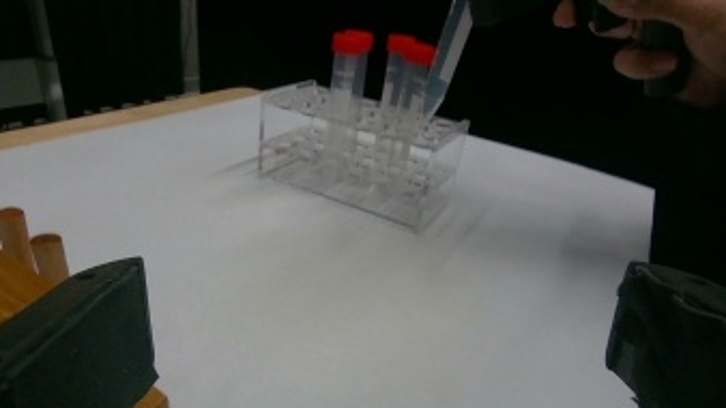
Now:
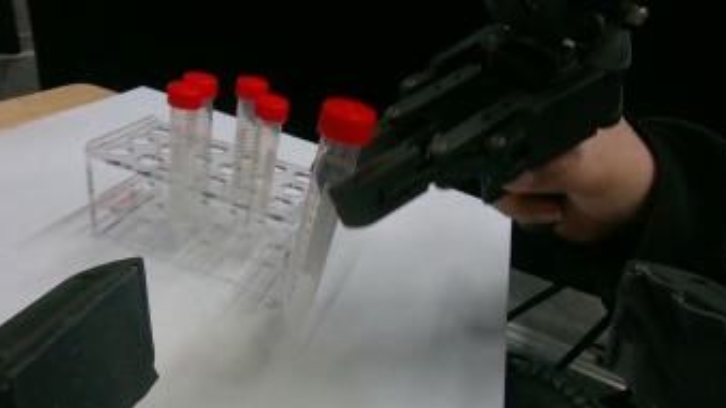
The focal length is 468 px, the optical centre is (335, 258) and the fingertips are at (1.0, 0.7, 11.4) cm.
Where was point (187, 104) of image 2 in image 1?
[349, 48]
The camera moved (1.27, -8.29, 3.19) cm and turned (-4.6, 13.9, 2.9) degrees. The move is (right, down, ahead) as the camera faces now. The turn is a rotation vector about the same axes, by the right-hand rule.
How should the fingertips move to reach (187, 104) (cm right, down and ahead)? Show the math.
Same point in image 1: (349, 48)
Lens distortion: small
Without the rotation = (349, 48) rotated by (4.6, -13.9, -2.9) degrees = (220, -3)
Parallax in y = -3 - 104 = -107 px
Pixels from centre = -3 - 258 = -261 px
Depth = (focal length * move down - pixels from centre * move ahead) / parallax = (468 * (-8.29) - (-261) * 3.19) / (-107) = (-3879.72 - (-832.59)) / (-107) = -3047.13 / (-107) = 28.5 cm
Right of the camera = (x - centre x) * depth / focal length = (187 - 335) * 28.5 / 468 = -9.0 cm
Down from the camera = (y - centre y) * depth / focal length = (104 - 258) * 28.5 / 468 = -9.4 cm
From the fingertips = (right, down, depth) - fingertips = (-9.0, -9.4, 28.5) - (1.0, 0.7, 11.4) = (-10.0, -10.1, 17.1) cm
Between the fingers? no
